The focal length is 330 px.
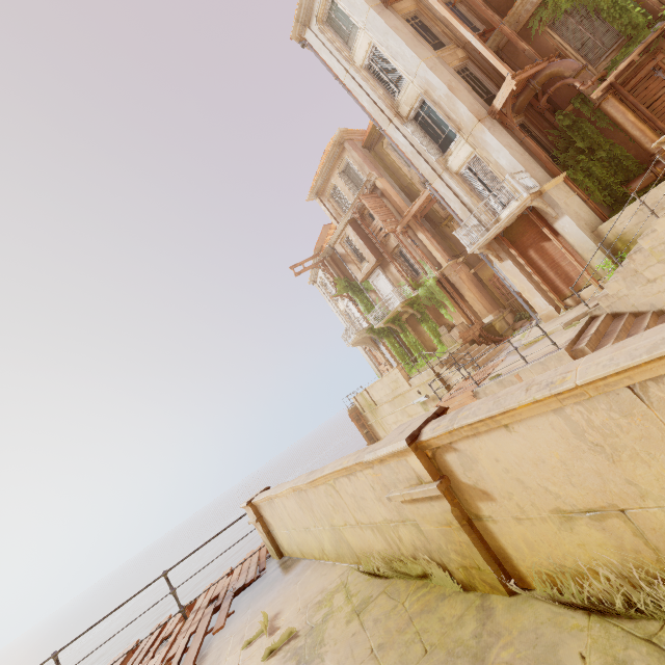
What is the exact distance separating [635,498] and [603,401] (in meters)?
0.49

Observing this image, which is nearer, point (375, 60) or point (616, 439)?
point (616, 439)

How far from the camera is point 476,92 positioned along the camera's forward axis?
15008mm

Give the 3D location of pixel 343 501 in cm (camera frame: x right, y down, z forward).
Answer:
(12, 187, 369)

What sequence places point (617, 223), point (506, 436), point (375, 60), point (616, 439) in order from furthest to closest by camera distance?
point (375, 60), point (617, 223), point (506, 436), point (616, 439)

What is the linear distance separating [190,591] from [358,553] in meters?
61.6

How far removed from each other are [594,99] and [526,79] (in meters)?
2.66

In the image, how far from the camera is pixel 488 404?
6.35ft

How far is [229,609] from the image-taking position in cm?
536

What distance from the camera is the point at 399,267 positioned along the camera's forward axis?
24562mm

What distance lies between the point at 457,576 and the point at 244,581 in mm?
4944

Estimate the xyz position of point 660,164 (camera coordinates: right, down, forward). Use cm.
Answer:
(1154, -591, 1170)

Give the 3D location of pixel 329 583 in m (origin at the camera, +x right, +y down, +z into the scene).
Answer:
(-0.03, 3.05, 4.04)

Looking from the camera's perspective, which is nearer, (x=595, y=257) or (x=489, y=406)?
(x=489, y=406)

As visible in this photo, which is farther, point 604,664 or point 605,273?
point 605,273

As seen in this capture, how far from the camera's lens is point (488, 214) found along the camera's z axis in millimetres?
13781

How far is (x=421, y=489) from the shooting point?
239 cm

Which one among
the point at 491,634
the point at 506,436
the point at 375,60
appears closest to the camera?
the point at 506,436

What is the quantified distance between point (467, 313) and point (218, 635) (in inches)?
808

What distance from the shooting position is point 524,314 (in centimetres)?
2047

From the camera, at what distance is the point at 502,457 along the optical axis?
6.42 ft

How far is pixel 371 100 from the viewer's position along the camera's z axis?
1711 centimetres

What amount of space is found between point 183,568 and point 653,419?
323 feet
